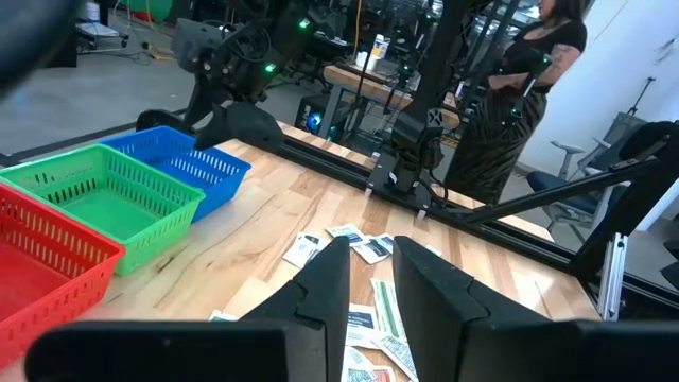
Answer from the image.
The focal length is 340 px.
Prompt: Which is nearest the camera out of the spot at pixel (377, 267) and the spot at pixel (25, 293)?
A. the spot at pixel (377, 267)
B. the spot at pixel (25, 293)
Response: B

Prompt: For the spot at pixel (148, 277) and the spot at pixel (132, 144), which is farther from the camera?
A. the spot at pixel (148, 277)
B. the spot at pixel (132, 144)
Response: B

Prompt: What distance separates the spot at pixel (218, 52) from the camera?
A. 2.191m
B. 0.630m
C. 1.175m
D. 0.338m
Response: D

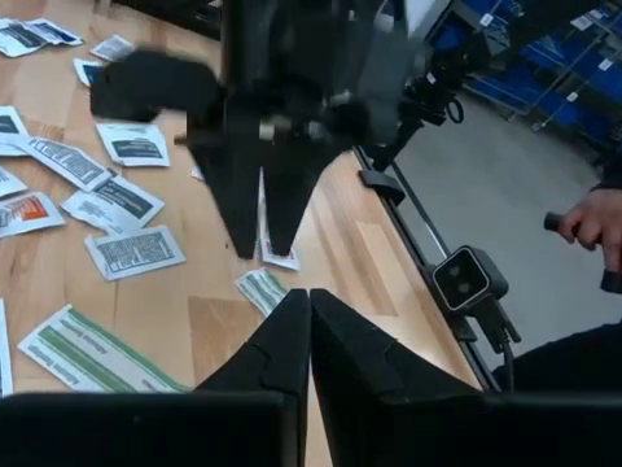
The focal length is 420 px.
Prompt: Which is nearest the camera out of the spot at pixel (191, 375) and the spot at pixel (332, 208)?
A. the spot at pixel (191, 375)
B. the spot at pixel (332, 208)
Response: A

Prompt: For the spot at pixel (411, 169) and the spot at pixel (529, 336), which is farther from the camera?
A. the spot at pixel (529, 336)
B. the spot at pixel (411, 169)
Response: B

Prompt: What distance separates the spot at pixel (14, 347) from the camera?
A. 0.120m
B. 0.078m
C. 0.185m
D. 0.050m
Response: C

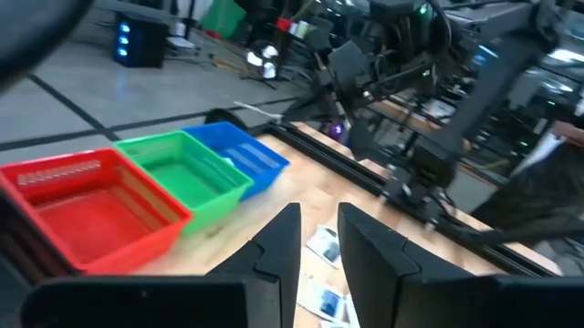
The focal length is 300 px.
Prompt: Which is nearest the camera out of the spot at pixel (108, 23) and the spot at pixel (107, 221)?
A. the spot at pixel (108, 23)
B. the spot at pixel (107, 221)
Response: B

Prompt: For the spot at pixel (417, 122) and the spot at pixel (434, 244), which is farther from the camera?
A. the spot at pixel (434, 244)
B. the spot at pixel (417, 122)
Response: B

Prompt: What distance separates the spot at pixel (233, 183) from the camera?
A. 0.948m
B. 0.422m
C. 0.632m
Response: B

